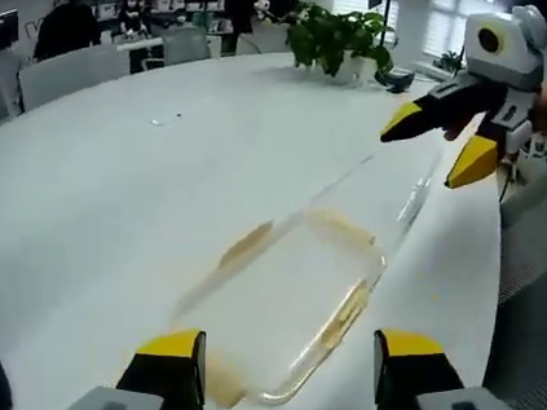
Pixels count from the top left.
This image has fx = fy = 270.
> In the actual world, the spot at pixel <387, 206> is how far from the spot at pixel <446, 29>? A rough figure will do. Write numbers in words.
five hundred eighty-seven centimetres
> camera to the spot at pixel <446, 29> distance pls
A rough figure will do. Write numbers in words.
three hundred seventy-six centimetres
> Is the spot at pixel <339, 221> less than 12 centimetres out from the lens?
no
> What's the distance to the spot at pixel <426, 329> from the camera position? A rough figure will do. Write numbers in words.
eighteen centimetres
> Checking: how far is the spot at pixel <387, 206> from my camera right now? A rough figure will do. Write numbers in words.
thirty-one centimetres
